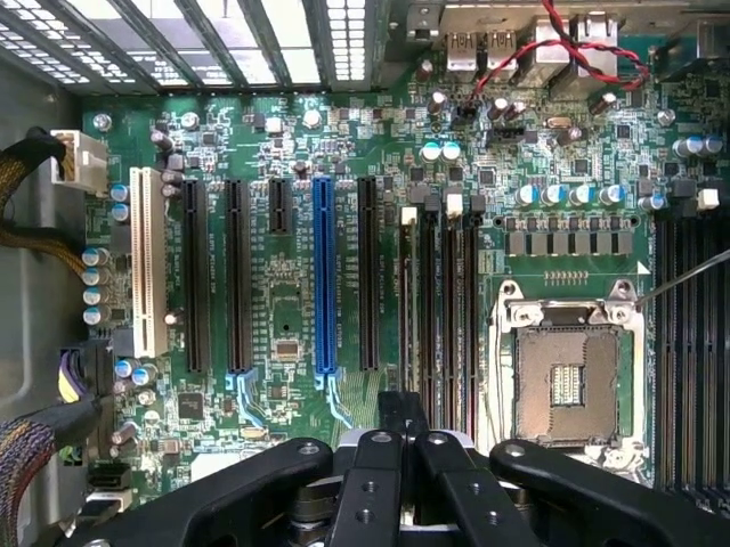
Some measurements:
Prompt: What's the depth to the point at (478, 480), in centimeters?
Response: 8.9 centimeters

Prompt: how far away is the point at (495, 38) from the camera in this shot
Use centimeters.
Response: 19.8 centimeters

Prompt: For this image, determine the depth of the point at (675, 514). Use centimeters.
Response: 7.9 centimeters

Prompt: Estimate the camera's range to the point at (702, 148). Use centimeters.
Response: 21.1 centimeters

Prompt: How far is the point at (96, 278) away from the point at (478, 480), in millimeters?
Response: 191 millimeters

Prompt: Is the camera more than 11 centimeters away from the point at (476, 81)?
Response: Yes

